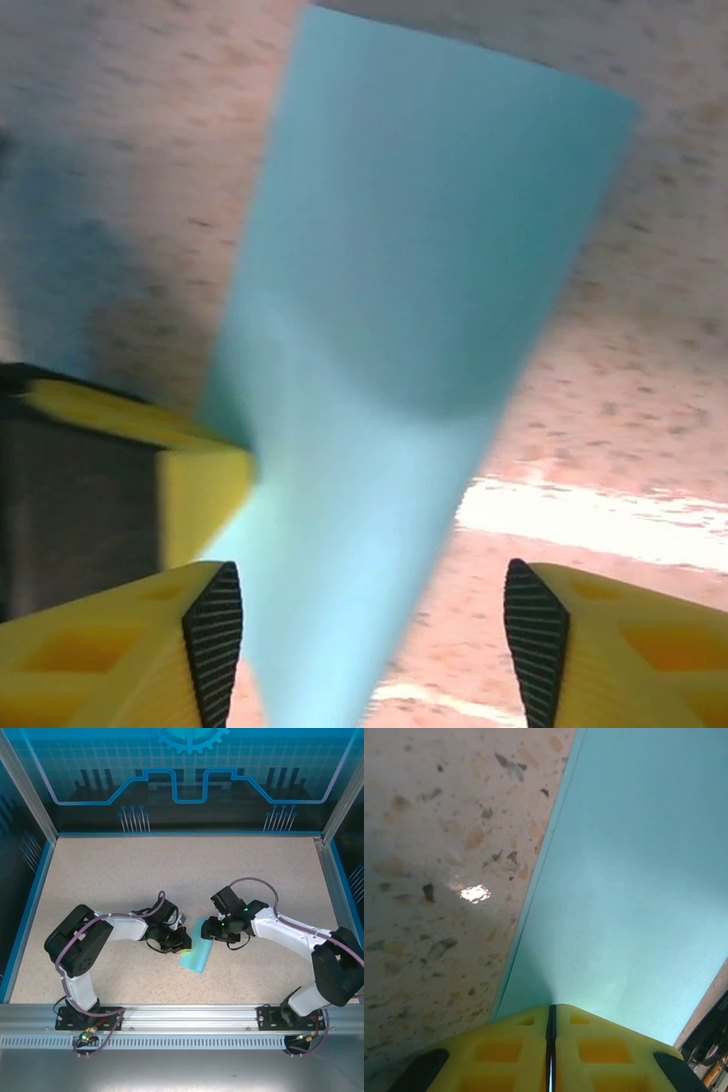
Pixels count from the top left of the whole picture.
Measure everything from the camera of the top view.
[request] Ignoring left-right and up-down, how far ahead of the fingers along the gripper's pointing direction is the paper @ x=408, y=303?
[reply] approximately 7.2 cm
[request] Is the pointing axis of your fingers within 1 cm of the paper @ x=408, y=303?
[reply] no
